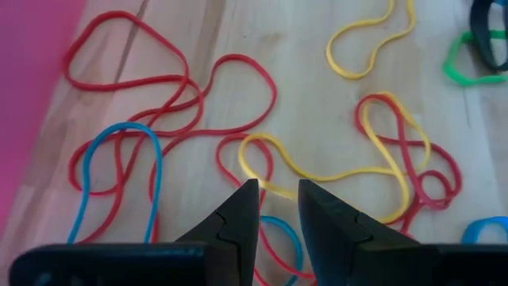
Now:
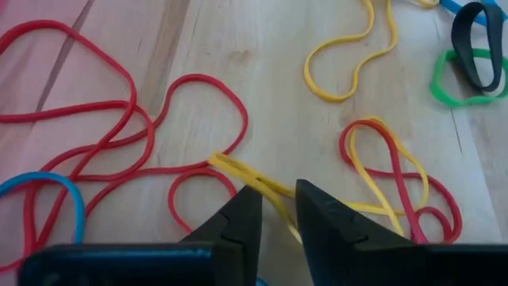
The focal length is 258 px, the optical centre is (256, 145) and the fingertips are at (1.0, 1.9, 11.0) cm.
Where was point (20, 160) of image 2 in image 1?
[105, 119]
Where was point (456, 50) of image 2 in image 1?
[473, 32]
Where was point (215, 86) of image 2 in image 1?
[250, 64]
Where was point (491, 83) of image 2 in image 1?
[504, 62]
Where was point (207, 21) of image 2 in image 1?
[243, 8]
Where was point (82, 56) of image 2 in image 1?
[145, 40]
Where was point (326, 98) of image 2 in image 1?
[345, 75]
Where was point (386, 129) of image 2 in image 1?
[395, 102]
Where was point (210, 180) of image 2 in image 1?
[246, 144]
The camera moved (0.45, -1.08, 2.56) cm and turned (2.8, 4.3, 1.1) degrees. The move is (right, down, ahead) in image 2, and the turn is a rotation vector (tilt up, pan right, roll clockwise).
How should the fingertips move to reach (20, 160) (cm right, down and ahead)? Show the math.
In image 1: (105, 119)
Lens distortion: small
With the camera's turn undone = (105, 119) rotated by (-2.8, -4.3, -1.1) degrees = (78, 134)
Disparity in x = 78 − 20 = 58 px
Pixels from centre = 78 − 256 = -178 px
Depth = (focal length × move right − pixels from centre × move ahead) / disparity = (258 × 0.45 − (-178) × 2.56) / 58 = (116.1 − (-455.68)) / 58 = 571.78 / 58 = 9.9 cm
Right of the camera = (x − centre x) × depth / focal length = (20 − 256) × 9.9 / 258 = -9.1 cm
Down from the camera = (y − centre y) × depth / focal length = (160 − 145) × 9.9 / 258 = 0.6 cm
Offset = (right, down, depth) − fingertips = (-9.1, 0.6, 9.9) − (1.0, 1.9, 11.0) = (-10.1, -1.3, -1.1) cm
If I closed now, would that point be between the fingertips? no
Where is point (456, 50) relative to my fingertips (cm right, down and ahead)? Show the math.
In image 1: (473, 32)
Lens distortion: small
With the camera's turn undone = (473, 32) rotated by (-2.8, -4.3, -1.1) degrees = (436, 49)
Disparity in x = 436 − 456 = -20 px
Pixels from centre = 436 − 256 = 180 px
Depth = (focal length × move right − pixels from centre × move ahead) / disparity = (258 × 0.45 − 180 × 2.56) / (-20) = (116.1 − 460.8) / (-20) = -344.7 / (-20) = 17.2 cm
Right of the camera ≈ 13.6 cm
Down from the camera ≈ -6.4 cm
Offset = (right, down, depth) − fingertips = (13.6, -6.4, 17.2) − (1.0, 1.9, 11.0) = (12.6, -8.3, 6.2) cm
If I closed now, would that point be between the fingertips? no
